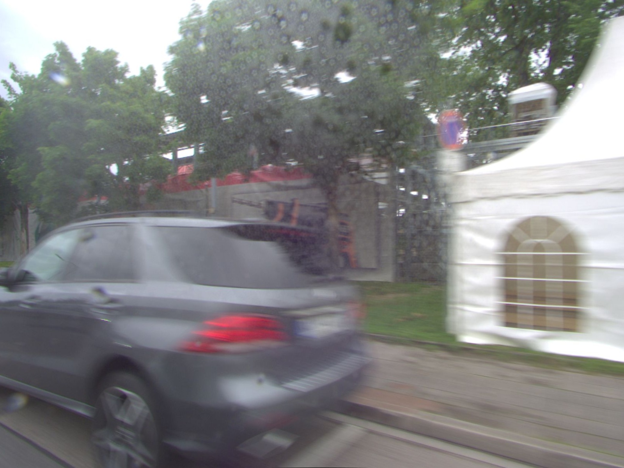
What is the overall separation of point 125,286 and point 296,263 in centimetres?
147

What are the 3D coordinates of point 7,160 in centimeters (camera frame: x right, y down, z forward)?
(-1416, -327, 1810)

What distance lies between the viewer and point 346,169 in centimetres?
997

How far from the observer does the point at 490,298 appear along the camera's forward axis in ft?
17.0

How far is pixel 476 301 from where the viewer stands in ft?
17.4

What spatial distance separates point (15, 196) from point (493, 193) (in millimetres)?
23535

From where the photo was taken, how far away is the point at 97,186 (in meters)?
13.0

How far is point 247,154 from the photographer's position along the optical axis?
819 centimetres

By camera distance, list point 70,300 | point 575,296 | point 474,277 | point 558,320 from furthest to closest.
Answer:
point 575,296 > point 558,320 > point 474,277 > point 70,300

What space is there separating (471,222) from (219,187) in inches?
456

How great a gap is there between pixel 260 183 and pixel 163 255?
38.6 feet

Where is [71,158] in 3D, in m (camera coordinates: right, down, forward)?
(-7.52, -2.28, 12.19)

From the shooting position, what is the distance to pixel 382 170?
11439mm

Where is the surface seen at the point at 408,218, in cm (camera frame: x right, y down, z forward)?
(318, -49, 1254)

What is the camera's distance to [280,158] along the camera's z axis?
1144cm

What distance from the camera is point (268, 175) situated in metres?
13.9

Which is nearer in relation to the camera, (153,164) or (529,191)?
(529,191)

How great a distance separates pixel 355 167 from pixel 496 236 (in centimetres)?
549

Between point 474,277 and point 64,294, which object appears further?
point 474,277

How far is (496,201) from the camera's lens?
16.9ft

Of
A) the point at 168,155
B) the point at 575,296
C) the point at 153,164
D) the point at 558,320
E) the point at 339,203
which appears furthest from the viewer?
the point at 168,155

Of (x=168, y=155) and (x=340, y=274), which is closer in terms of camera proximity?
(x=340, y=274)

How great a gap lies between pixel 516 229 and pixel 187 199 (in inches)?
546
